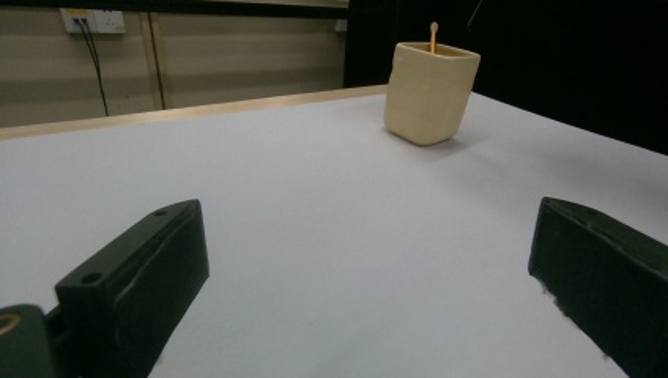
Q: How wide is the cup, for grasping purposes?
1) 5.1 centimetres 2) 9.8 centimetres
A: 2
